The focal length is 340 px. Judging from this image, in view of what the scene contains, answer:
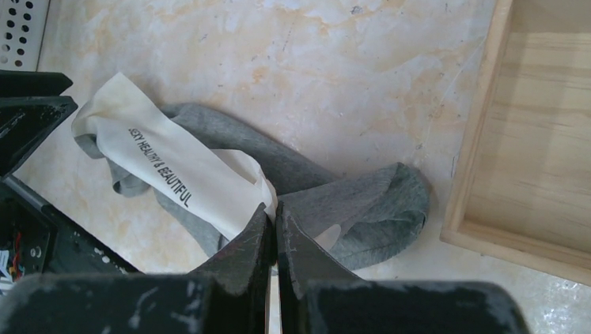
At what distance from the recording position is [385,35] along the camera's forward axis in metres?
0.220

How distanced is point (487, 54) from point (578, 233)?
0.102 meters

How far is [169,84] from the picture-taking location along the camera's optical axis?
1.033 feet

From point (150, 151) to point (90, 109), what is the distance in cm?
9.3

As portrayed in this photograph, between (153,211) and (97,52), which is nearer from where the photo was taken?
(153,211)

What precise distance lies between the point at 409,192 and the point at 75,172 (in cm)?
37.3

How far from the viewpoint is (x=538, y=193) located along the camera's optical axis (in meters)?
0.180

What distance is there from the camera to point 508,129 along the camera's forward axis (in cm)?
18.7

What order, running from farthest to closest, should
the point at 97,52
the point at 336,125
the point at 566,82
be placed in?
the point at 97,52 > the point at 336,125 > the point at 566,82

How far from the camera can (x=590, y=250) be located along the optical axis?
0.169m

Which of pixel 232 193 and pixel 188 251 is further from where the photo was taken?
pixel 188 251

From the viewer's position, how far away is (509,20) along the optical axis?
0.152 m

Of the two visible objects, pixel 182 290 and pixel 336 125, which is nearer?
pixel 182 290

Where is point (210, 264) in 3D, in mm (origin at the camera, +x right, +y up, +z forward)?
(-21, -24, 82)

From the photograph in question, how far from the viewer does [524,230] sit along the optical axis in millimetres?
182

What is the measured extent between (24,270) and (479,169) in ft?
1.704

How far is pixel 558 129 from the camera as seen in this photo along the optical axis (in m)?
0.176

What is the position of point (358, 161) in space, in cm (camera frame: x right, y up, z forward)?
(4.1, 0.4, 22.7)

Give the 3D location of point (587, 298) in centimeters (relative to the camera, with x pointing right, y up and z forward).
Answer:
(14.2, -6.4, 17.0)

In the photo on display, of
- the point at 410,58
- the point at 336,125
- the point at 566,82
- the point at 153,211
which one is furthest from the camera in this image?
the point at 153,211

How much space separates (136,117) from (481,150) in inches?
9.98

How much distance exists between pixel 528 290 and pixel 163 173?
22.4 cm

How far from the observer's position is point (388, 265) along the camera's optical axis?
21.6cm
